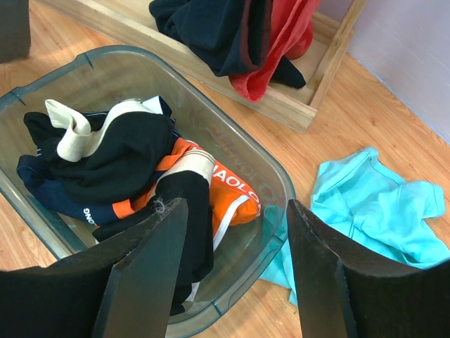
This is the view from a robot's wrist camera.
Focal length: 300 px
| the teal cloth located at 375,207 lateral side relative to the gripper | right |
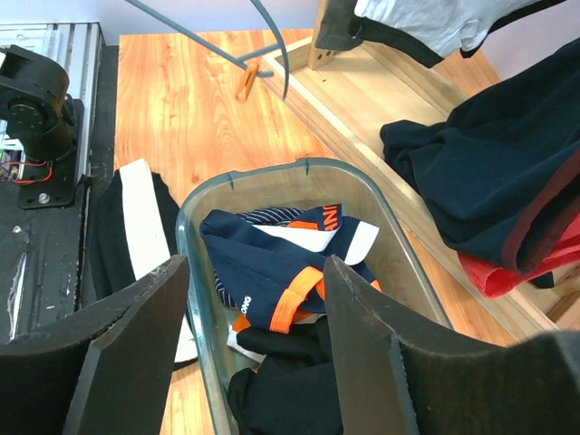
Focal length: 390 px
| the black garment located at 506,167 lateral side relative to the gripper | right |
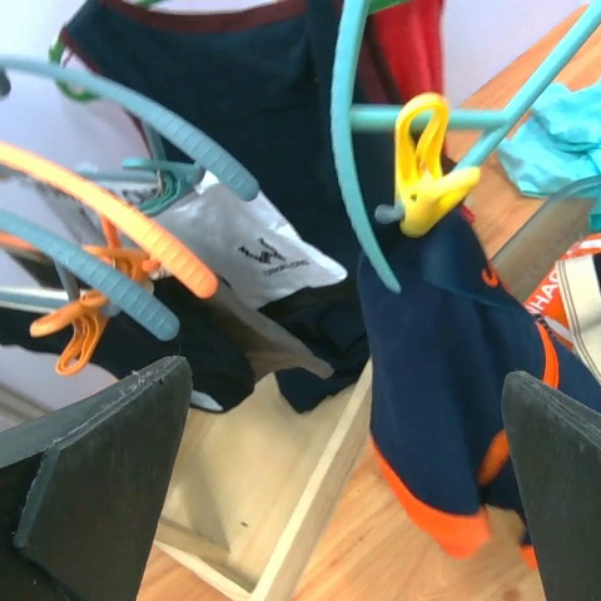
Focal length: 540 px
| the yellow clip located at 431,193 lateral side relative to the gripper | right |
